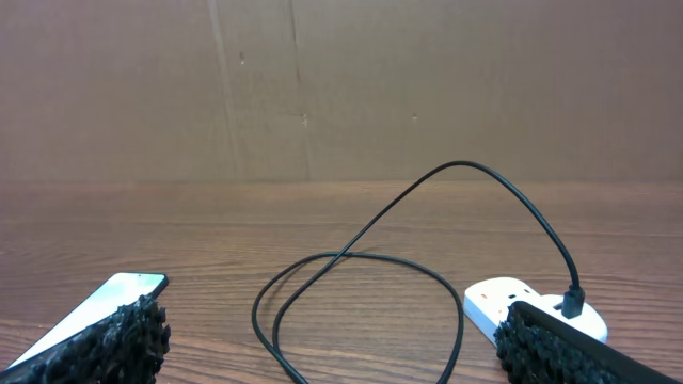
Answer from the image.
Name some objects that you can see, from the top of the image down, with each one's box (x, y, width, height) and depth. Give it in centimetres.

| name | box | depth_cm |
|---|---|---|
| white smartphone | [7, 273, 161, 96] | 39.5 |
| white power strip | [464, 277, 144, 68] | 31.2 |

